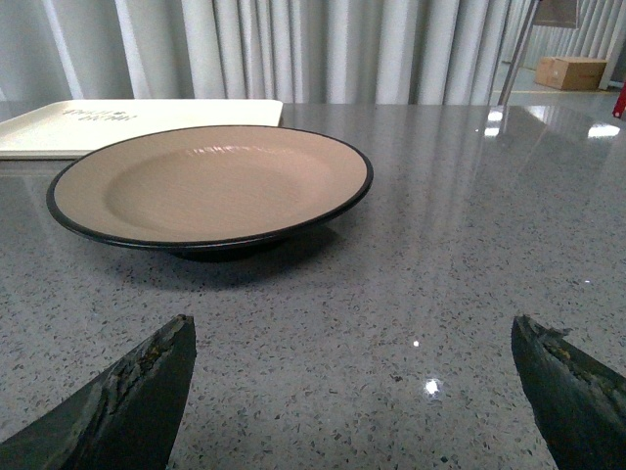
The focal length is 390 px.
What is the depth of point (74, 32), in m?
0.66
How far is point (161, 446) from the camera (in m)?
0.08
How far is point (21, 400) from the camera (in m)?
0.17
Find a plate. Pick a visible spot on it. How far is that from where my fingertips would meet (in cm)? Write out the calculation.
Where the fingertips would meet: at (343, 327), depth ≈ 10.0 cm
Plate: at (210, 180), depth ≈ 33.7 cm
Forward = object depth − fingertip depth = 33.7 − 10.0 = 23.7 cm
Right of the fingertips ≈ -9.6 cm
Down from the fingertips ≈ -7.3 cm
Distance = √(forward² + right² + down²) = √(23.7² + (-9.6)² + (-7.3)²) = 26.6 cm
